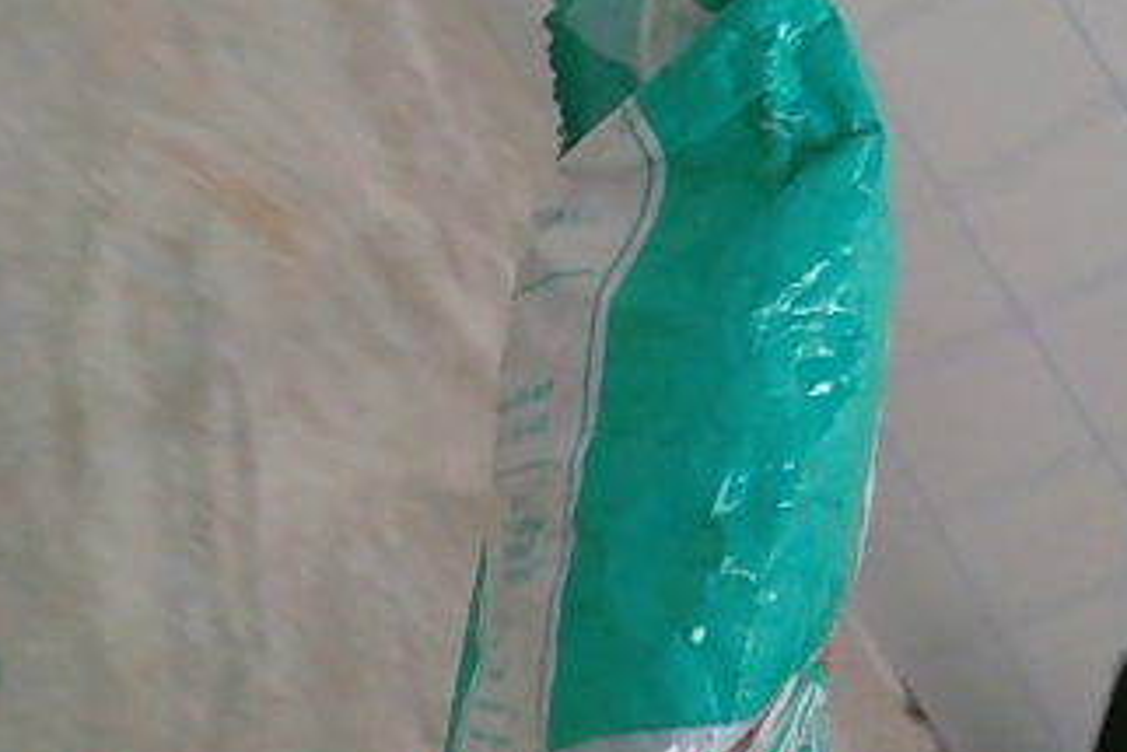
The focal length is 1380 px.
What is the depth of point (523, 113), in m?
0.61
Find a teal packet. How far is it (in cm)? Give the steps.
Pixel: (694, 358)
Edge pixels: (499, 489), (859, 542)
Apparent size = √((859 − 499)² + (542 − 489)²) = 364 px
Physical size ≈ 2.4 cm
Depth = focal length × physical size / apparent size = 1380 × 2.4 / 364 = 9.1 cm
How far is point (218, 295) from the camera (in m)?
0.46
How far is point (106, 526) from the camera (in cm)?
39.6
